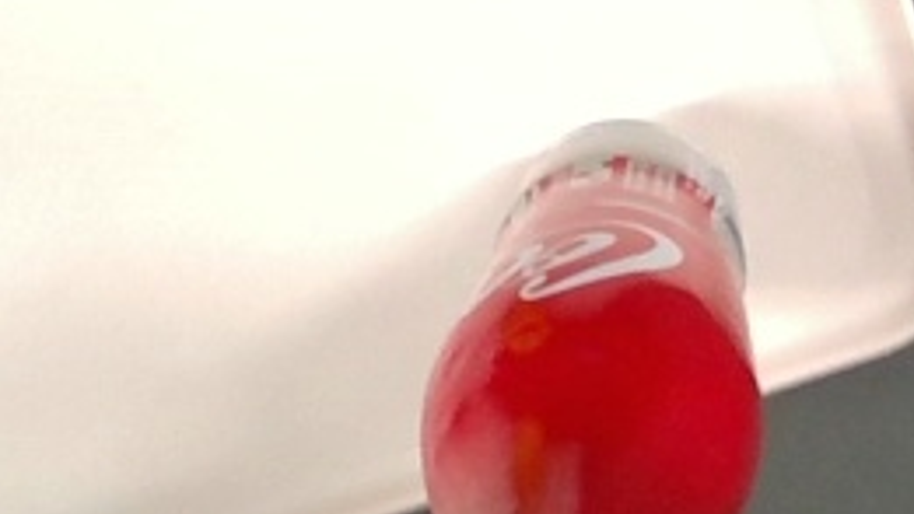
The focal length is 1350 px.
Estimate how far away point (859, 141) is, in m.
0.337
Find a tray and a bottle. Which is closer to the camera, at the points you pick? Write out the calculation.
Tray: at (78, 141), depth ≈ 34.0 cm
Bottle: at (590, 403), depth ≈ 17.9 cm
Compare the depths: 17.9 < 34.0
Closer to the camera: bottle
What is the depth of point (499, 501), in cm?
16.7
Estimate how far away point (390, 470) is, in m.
0.357
